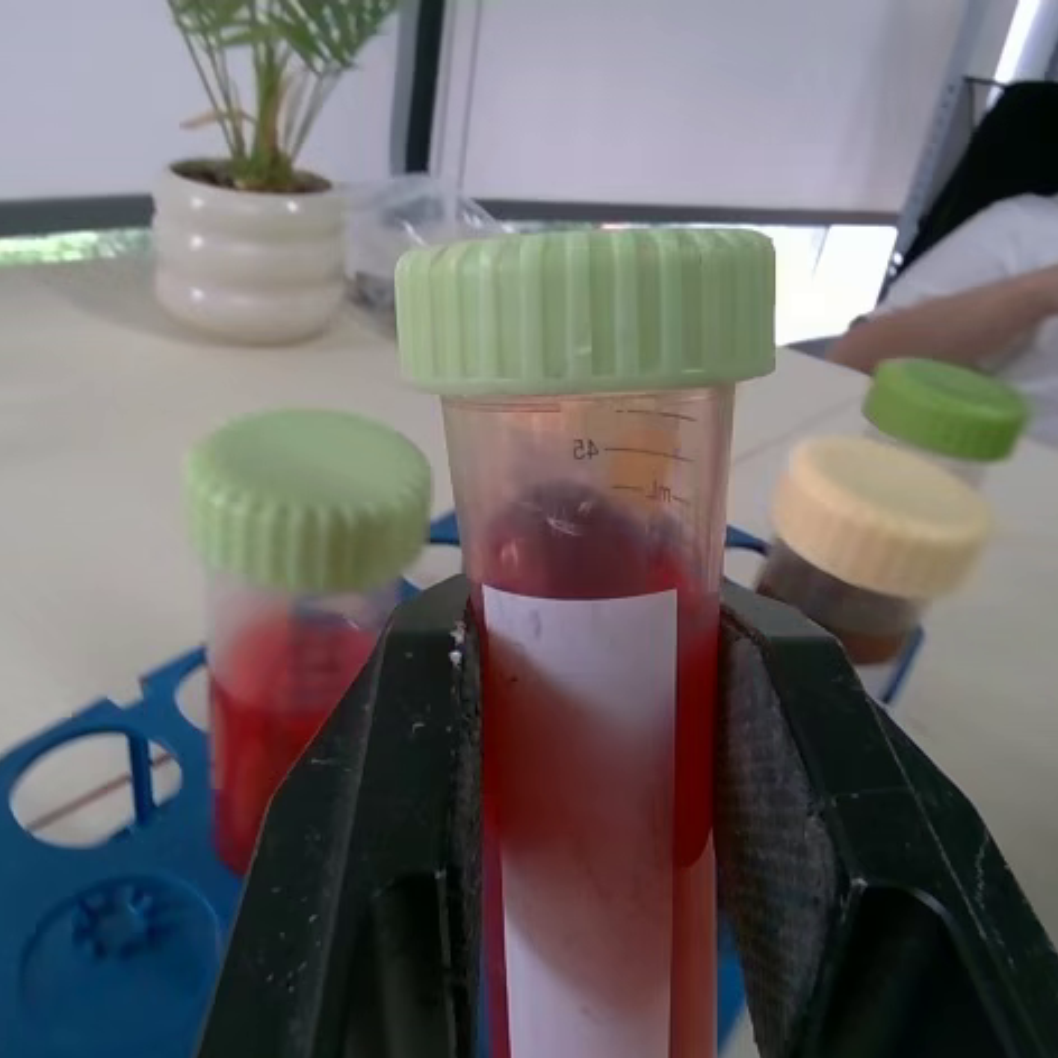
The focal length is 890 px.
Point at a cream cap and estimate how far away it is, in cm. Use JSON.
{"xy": [864, 509], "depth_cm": 14.6}
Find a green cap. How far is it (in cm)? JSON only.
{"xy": [639, 308], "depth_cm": 6.8}
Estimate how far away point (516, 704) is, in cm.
8.1
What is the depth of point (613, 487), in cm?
7.5
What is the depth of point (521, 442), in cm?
7.6
